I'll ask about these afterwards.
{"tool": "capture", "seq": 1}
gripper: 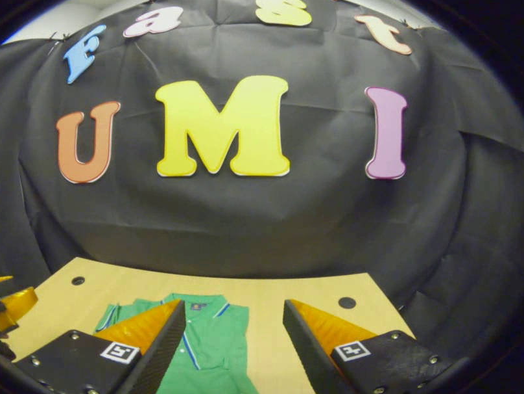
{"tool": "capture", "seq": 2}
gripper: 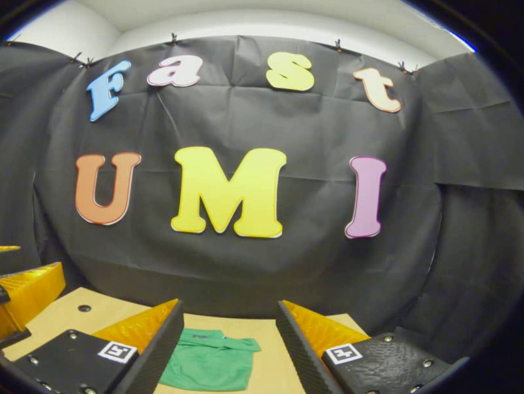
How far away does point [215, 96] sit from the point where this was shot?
approximately 676 millimeters
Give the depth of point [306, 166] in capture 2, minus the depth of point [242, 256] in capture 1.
94 millimeters
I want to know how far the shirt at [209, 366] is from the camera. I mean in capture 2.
approximately 335 millimeters
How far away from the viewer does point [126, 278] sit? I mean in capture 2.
approximately 567 millimeters
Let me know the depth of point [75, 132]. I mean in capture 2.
approximately 597 millimeters
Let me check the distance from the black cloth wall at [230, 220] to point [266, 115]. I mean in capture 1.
approximately 324 millimeters
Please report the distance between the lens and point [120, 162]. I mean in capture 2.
approximately 609 millimeters
